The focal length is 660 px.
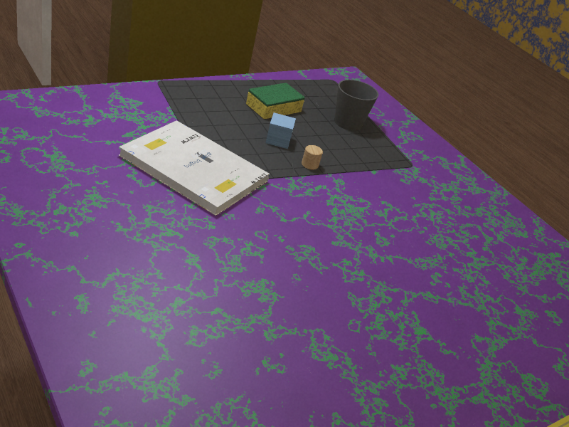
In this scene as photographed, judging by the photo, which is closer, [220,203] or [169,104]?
[220,203]

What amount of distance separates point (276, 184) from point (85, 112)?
37.3cm

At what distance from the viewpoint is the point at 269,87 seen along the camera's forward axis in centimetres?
135.1

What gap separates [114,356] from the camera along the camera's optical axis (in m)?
0.788

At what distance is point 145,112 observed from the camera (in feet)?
4.067

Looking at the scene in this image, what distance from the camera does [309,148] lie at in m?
1.196

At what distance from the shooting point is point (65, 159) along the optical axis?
3.521ft

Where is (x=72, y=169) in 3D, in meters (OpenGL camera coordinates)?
(-0.338, 0.071, -1.057)

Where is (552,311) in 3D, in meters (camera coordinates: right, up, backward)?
(0.420, -0.153, -1.036)

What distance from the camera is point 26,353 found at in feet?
5.799

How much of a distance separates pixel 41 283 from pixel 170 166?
1.033 ft

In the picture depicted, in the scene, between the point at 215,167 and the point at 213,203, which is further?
the point at 215,167

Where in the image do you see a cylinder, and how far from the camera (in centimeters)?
(311,157), 118.9 centimeters

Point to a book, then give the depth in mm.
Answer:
(194, 166), 1104 mm

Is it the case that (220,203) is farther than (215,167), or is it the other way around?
(215,167)

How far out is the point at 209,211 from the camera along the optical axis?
3.433 feet

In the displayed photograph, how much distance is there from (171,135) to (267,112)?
22.6 cm

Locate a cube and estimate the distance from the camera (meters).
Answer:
(280, 130), 1.224 meters

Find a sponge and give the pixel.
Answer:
[274,100]

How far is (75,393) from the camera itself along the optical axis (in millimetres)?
737

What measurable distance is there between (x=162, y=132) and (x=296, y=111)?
0.313m
